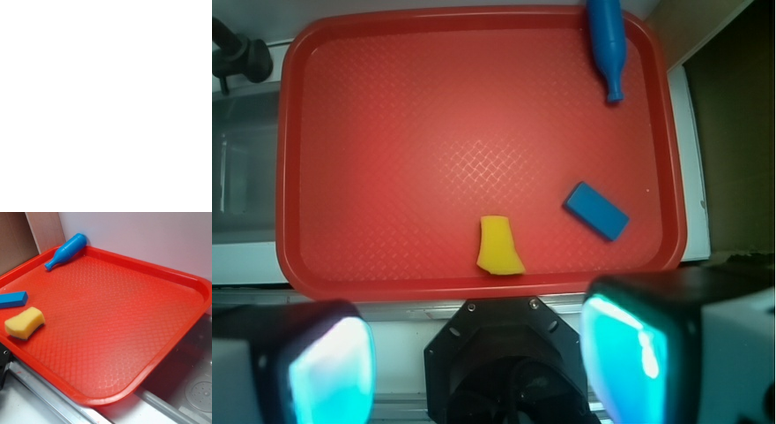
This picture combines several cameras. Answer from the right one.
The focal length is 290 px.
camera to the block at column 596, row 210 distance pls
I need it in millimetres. Roughly 302 millimetres.
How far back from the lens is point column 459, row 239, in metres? Roughly 0.31 metres.
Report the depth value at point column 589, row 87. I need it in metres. Roughly 0.32 metres.
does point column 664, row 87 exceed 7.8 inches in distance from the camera Yep.
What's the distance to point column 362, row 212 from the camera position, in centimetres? Roughly 31 centimetres.
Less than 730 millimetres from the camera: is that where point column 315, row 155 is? Yep.
